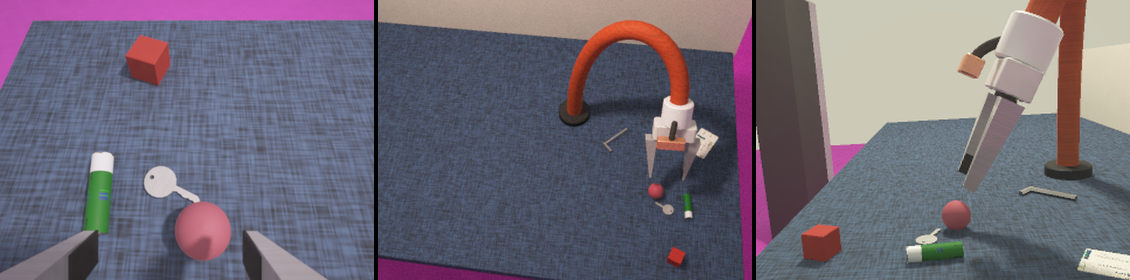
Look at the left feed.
From where the picture was taken, the ball at (202, 231) is about fifteen centimetres away.
The cube at (148, 60) appears at a camera distance of twenty-three centimetres.
From the viewpoint of this photo, the key at (165, 184) is twenty-one centimetres away.
Ranking the battery at (99, 193) and the point at (130, 128) by depth, the farther comes out as the point at (130, 128).
By my estimate, the point at (294, 75) is twenty-six centimetres from the camera.
From where the picture was taken, the point at (339, 32) is about twenty-nine centimetres away.
The camera is separated from the point at (246, 102) by twenty-five centimetres.
